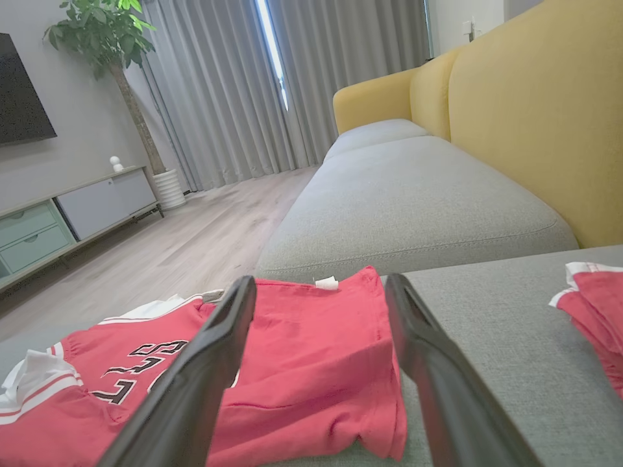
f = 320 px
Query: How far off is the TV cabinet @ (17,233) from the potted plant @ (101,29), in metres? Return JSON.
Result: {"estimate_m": 1.891}
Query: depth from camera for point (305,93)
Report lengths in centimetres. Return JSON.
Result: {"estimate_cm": 347.0}
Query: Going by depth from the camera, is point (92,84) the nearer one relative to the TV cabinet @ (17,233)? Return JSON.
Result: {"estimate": false}
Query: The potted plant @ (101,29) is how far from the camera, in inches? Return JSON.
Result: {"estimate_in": 105.8}
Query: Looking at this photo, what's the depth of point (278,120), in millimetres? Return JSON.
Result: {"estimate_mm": 3619}
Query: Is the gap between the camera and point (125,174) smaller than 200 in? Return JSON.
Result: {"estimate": true}
